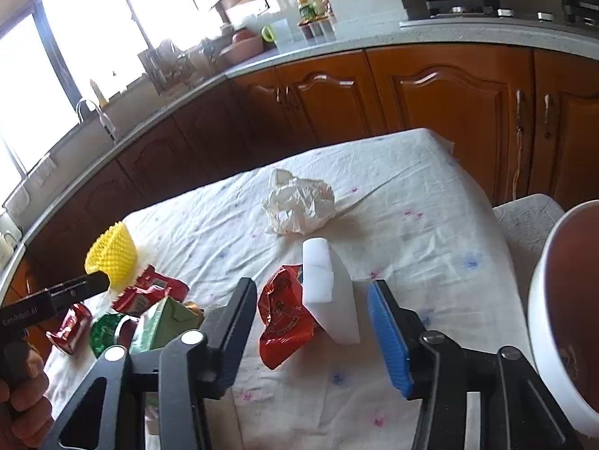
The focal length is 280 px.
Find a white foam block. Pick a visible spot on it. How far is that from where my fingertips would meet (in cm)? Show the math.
Where the fingertips would meet: at (312, 289), depth ≈ 12.9 cm
White foam block: at (332, 296), depth ≈ 16.0 cm
Forward = object depth − fingertip depth = 16.0 − 12.9 = 3.1 cm
Right of the fingertips ≈ 1.2 cm
Down from the fingertips ≈ 1.3 cm
Total distance = √(forward² + right² + down²) = √(3.1² + 1.2² + 1.3²) = 3.6 cm
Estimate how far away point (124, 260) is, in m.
0.36
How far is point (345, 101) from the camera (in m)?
0.87
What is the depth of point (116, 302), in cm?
21.4
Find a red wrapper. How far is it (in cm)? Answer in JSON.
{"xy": [282, 318], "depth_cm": 18.4}
